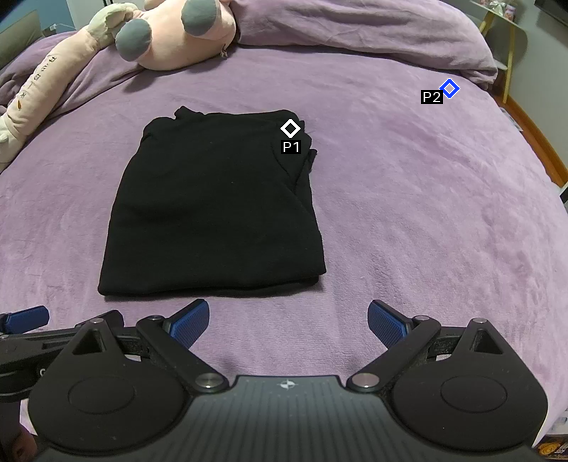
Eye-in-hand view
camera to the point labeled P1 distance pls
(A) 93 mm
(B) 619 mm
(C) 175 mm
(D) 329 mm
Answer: (D) 329 mm
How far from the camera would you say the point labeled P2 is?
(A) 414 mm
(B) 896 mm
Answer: (A) 414 mm
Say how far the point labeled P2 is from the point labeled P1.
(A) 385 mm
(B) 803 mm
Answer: (A) 385 mm
